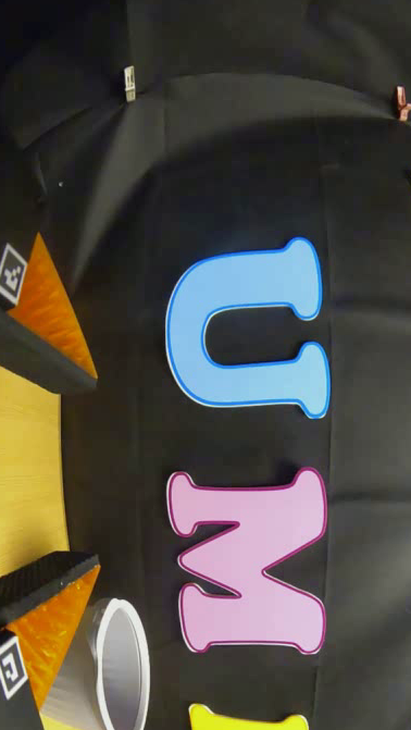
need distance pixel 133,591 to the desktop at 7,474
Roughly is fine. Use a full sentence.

The straight-line distance between pixel 133,591 and the desktop at 7,474 is 35 cm.

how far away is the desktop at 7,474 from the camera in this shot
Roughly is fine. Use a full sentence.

The distance between the lens and the desktop at 7,474 is 49 cm.

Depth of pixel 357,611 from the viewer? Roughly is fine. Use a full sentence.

The range from the camera to pixel 357,611 is 44 cm.

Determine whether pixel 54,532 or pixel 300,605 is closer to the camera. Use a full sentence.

In the depth comparison of pixel 54,532 and pixel 300,605, the closer one is pixel 300,605.

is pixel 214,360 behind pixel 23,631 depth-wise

Yes

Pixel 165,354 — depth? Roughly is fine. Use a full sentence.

Seen from the camera, pixel 165,354 lies at a depth of 64 cm.

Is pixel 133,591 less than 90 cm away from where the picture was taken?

Yes

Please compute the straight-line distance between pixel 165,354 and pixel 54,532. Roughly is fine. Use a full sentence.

The estimated distance from pixel 54,532 to pixel 165,354 is 44 cm.

